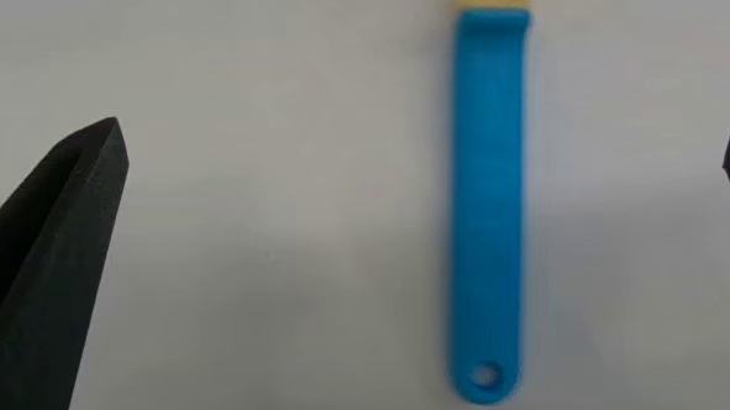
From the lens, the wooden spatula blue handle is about 0.16 m away.
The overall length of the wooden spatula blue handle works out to 0.08 m.
